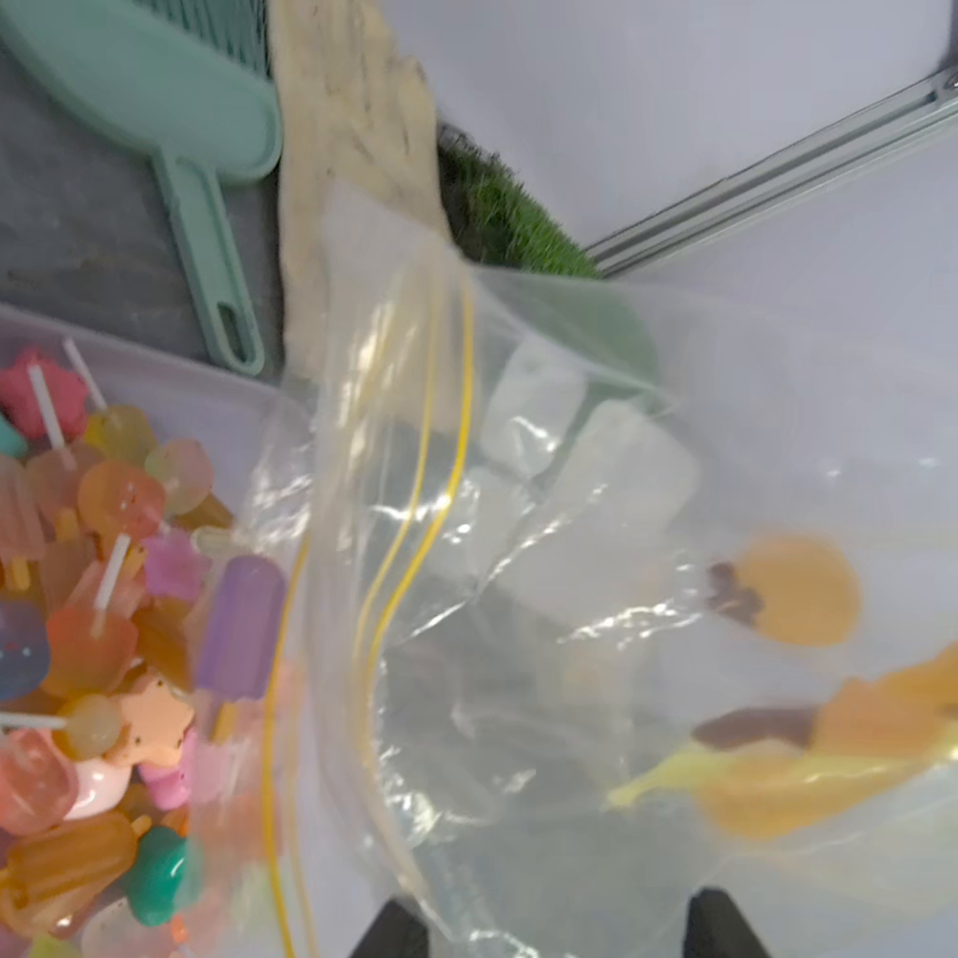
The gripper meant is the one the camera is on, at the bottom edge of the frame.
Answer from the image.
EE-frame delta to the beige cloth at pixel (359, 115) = Left 9.9 centimetres, up 13.4 centimetres, forward 35.3 centimetres.
